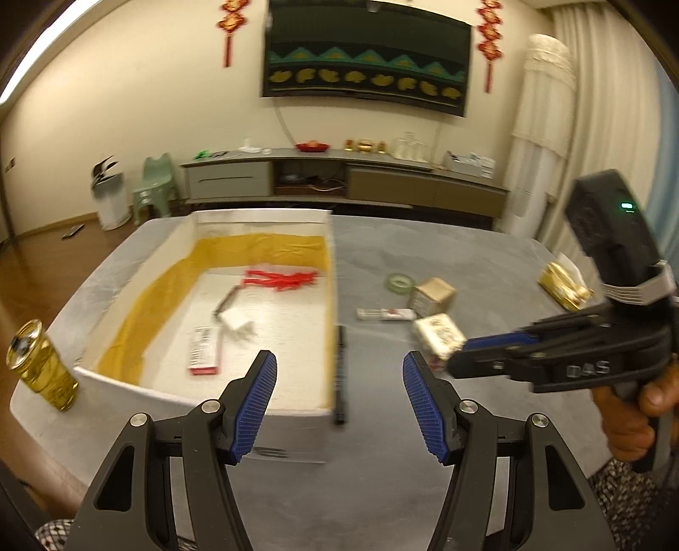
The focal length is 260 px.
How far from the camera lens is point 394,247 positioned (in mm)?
535

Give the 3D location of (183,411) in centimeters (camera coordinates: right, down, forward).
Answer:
(-10.1, 8.1, 13.2)

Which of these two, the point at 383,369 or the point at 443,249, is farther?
the point at 443,249

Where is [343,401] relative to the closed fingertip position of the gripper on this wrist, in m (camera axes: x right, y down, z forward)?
(0.004, 0.088, 0.130)

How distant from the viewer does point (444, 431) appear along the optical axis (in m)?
0.07

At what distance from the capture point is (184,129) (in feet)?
4.67

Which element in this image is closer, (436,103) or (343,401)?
(343,401)

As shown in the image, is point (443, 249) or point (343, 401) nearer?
point (343, 401)

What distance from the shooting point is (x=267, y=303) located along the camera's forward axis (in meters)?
0.38

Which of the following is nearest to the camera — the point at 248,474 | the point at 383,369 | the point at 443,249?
the point at 248,474

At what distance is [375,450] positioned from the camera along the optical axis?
0.707ft

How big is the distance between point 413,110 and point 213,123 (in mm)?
1416

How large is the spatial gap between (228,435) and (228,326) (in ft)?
0.91

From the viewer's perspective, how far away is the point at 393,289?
416mm

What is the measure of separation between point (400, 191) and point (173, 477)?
1.64 m

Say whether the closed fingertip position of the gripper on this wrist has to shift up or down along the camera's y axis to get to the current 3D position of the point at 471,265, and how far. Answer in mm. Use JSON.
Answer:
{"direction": "up", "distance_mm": 79}

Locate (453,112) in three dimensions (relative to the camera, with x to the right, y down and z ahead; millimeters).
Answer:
(773, -1185, 1368)

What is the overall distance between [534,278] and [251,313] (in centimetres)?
59.2

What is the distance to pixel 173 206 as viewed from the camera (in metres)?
1.71

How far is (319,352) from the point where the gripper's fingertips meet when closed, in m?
0.19

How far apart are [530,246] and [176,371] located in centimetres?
88.4

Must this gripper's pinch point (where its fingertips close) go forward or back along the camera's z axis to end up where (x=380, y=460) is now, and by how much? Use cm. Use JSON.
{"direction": "forward", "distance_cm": 7.6}

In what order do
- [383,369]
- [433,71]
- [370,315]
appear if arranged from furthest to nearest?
[433,71], [370,315], [383,369]

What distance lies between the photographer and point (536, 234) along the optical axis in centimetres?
158.5

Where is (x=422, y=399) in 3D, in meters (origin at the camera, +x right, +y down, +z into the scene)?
(0.030, 0.041, 0.086)

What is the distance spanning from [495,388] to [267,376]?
29.6 cm

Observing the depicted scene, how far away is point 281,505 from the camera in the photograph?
0.538 ft
